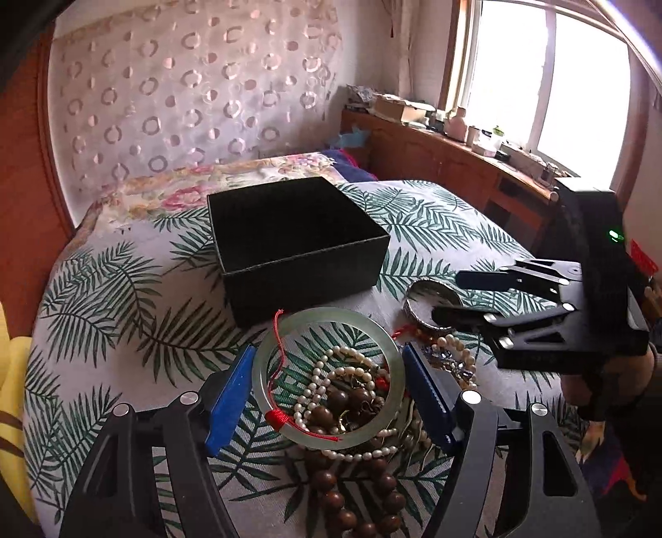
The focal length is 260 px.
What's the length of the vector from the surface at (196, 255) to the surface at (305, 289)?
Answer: Roughly 14 centimeters.
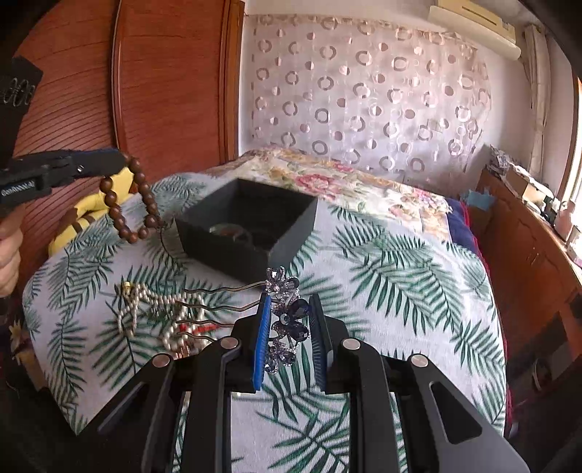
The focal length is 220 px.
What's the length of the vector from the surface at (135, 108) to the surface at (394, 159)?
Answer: Roughly 199 centimeters.
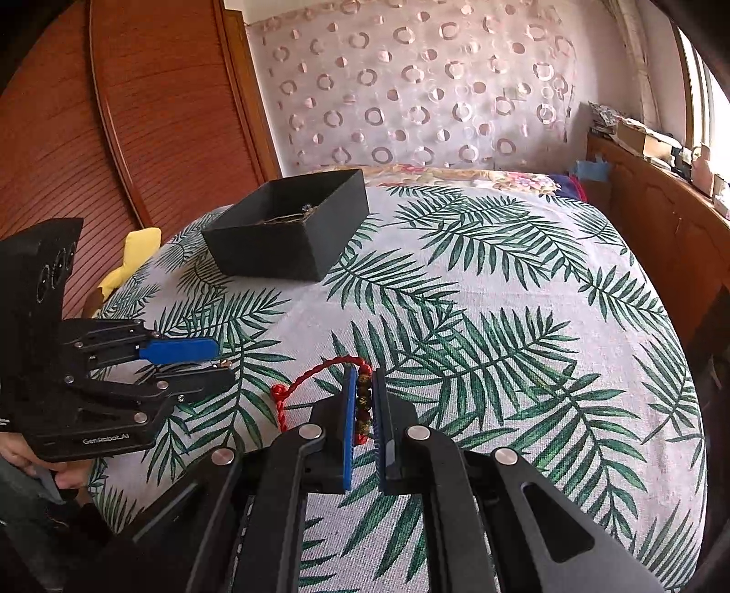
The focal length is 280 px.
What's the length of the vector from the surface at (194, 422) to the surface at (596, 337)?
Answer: Roughly 27 centimeters.
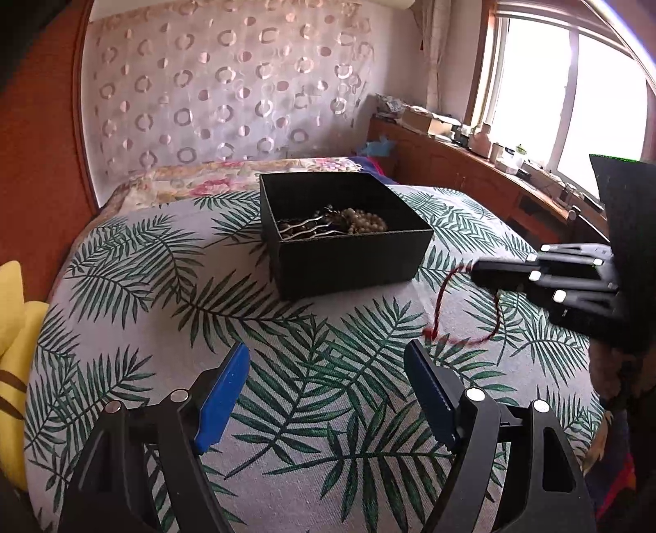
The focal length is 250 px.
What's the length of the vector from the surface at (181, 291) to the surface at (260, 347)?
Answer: Roughly 9 centimeters.
